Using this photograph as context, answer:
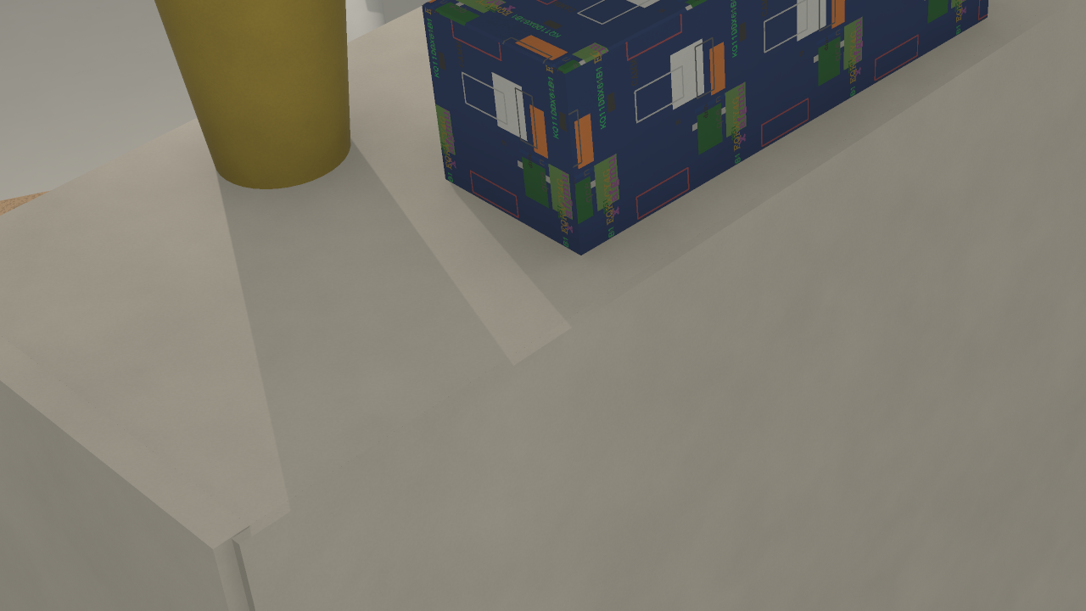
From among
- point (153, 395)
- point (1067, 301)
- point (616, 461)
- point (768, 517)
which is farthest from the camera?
point (1067, 301)

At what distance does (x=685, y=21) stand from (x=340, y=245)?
0.440ft

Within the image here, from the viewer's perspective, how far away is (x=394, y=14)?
191.2cm

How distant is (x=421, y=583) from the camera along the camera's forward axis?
1.857 feet

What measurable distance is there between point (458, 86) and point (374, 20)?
1.16m

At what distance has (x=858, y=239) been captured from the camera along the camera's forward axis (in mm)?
666

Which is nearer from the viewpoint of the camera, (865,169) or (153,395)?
(153,395)

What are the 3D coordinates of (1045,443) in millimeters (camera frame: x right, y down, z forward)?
(227, 62, 848)

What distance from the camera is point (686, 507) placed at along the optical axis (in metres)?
0.66

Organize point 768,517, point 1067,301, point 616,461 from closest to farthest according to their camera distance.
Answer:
point 616,461 < point 768,517 < point 1067,301

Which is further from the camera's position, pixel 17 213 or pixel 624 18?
pixel 17 213

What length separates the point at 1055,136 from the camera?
0.74 m

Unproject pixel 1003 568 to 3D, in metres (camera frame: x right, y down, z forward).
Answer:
(0.213, 0.122, 0.869)

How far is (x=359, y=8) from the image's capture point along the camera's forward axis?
5.684 ft

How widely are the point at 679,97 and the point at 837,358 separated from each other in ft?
0.46

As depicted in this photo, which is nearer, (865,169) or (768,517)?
(865,169)

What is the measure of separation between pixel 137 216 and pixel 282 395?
120 mm

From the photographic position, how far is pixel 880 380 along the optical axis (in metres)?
0.72

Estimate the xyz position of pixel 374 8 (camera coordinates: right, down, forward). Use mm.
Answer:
(-156, -276, 1742)

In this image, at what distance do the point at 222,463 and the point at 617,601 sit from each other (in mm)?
173

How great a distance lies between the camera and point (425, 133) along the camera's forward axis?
0.67m

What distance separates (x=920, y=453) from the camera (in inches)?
30.11

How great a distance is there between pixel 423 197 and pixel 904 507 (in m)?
0.26
